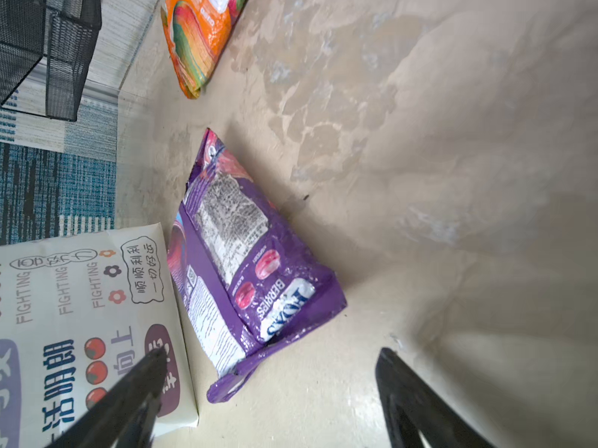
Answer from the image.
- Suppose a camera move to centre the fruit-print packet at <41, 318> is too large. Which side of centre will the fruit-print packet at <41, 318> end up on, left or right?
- Right.
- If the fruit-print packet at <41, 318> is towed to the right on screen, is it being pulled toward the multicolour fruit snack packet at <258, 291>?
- Yes.
